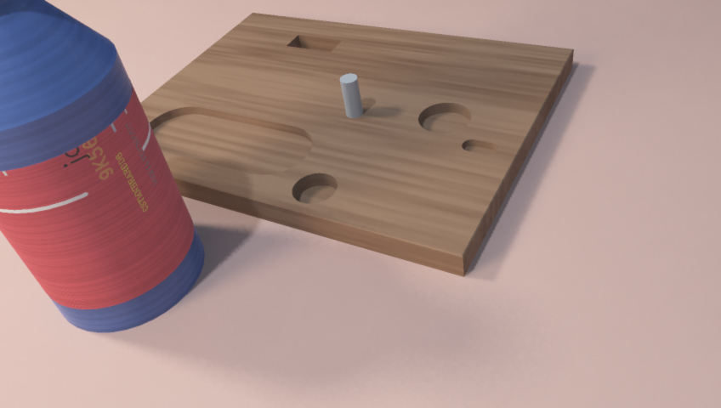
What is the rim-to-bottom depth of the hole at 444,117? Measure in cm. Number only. 0.6
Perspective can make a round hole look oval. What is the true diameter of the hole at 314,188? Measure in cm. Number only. 2.1
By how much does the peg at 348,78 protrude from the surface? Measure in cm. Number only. 2.0
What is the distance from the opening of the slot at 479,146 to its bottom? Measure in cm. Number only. 0.4
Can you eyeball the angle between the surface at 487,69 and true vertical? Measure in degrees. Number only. 90
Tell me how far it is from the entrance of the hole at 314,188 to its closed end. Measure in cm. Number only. 0.7
